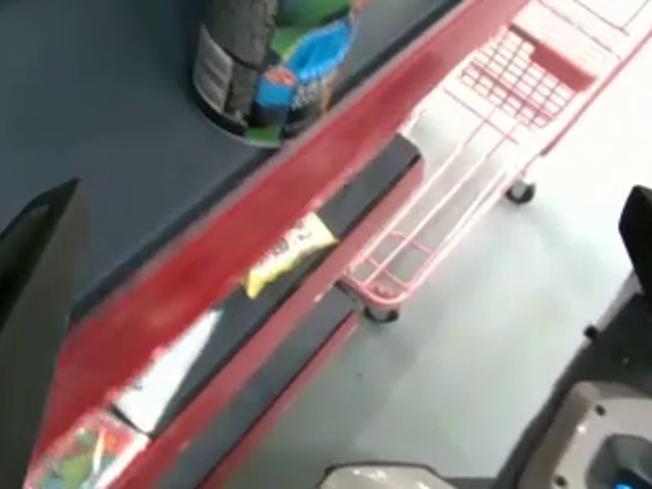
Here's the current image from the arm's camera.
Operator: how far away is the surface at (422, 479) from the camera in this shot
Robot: 103.4 cm
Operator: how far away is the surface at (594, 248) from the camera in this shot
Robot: 164.5 cm
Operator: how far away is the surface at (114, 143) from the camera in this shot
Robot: 29.1 cm
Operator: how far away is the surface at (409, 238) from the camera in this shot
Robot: 145.6 cm
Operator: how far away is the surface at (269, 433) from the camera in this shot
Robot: 120.0 cm
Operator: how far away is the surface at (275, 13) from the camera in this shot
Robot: 25.4 cm
